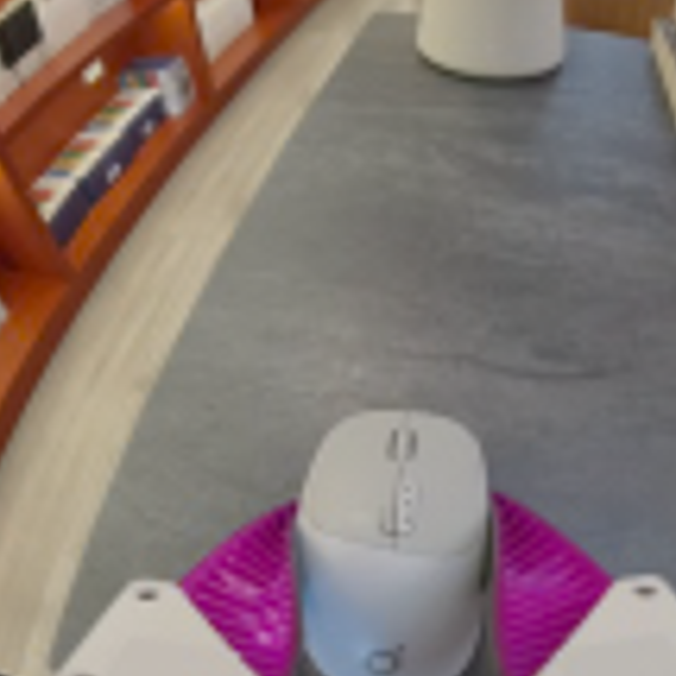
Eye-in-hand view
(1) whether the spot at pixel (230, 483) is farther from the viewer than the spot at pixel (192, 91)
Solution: No.
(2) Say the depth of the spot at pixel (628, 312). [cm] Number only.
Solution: 24.9
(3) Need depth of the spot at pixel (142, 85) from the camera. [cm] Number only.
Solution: 160.6
